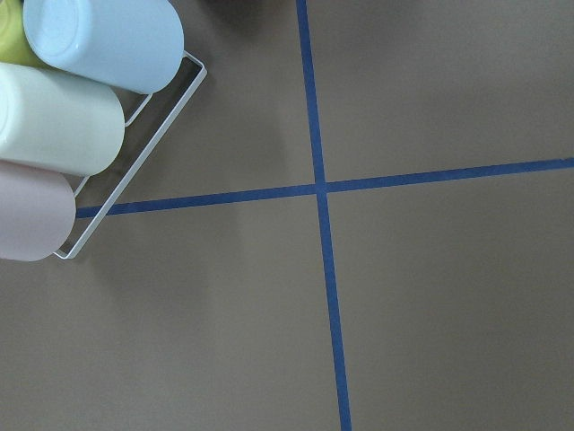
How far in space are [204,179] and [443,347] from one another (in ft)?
0.910

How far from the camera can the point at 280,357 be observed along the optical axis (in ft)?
1.298

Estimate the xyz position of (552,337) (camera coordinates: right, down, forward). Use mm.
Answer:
(250, 112, 391)

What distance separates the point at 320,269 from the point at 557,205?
23.4cm

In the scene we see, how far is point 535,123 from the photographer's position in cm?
40.0

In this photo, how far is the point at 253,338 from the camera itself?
39.7cm

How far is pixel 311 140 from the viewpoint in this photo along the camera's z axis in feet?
1.326

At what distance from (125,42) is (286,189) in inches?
7.38

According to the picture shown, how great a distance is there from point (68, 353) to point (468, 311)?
0.383 m

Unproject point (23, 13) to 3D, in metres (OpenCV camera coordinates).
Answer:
(-0.168, -0.130, 0.263)

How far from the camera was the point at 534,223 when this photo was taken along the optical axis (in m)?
0.396

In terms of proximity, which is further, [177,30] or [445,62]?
[445,62]

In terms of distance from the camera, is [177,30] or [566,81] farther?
[566,81]

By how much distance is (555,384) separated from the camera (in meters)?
0.389

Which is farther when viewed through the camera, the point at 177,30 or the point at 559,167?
the point at 559,167

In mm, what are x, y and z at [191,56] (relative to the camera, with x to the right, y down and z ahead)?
(-91, -154, 397)

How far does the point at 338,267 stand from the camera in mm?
398

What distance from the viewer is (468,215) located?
398 mm

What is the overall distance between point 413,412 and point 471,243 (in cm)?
16.8

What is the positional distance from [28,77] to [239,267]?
0.226 m

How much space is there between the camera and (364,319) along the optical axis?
39.5cm
